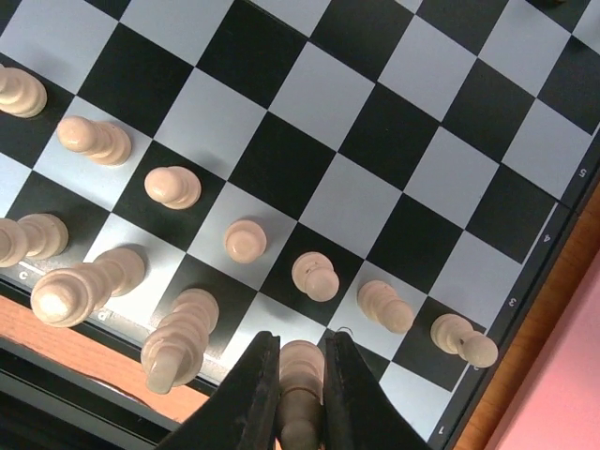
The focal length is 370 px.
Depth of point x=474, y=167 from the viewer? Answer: 15.3 centimeters
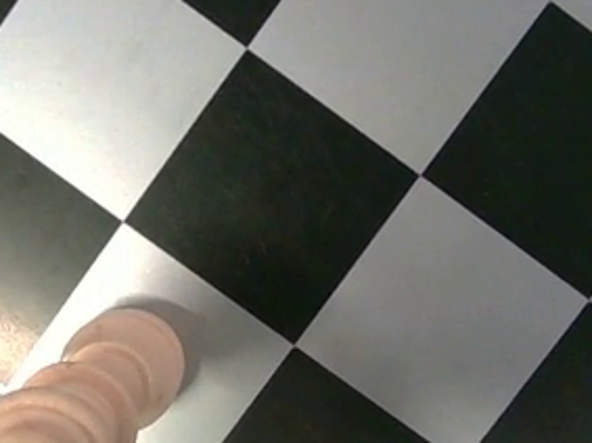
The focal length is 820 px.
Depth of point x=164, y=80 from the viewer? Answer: 12.1 centimeters
